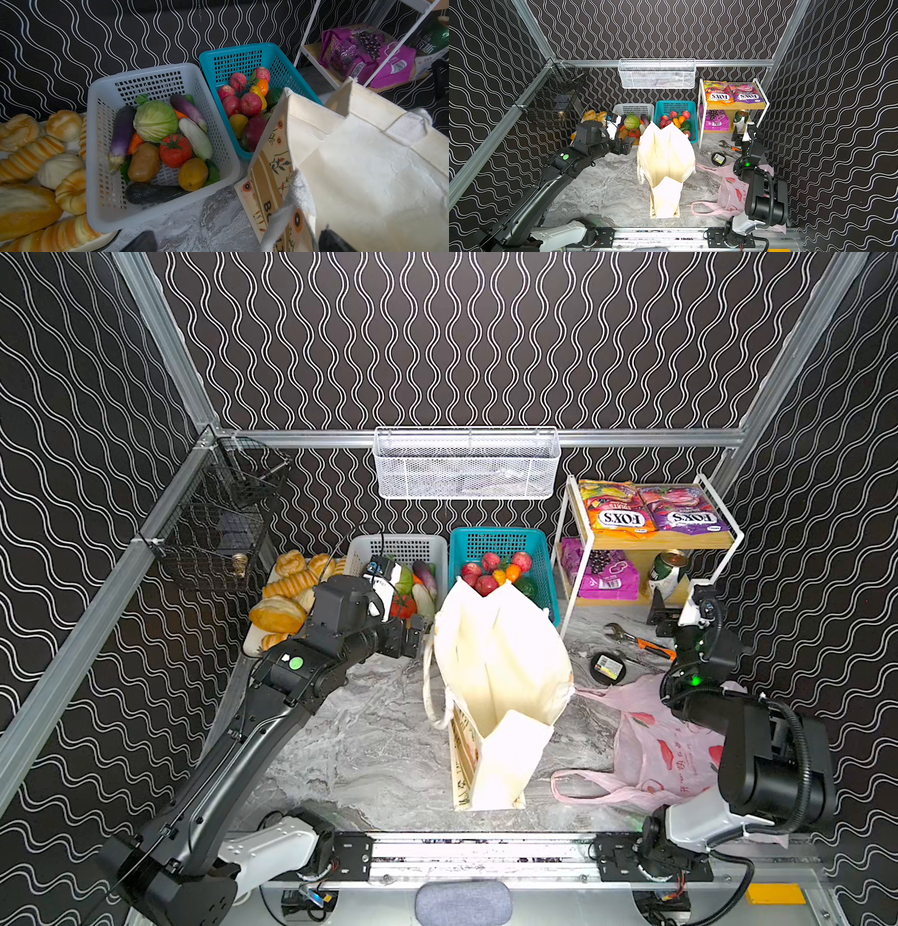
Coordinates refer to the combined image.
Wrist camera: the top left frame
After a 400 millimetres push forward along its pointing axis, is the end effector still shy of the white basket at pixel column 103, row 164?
No.
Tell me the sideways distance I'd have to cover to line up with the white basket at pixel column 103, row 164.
Left by 0.262 metres.
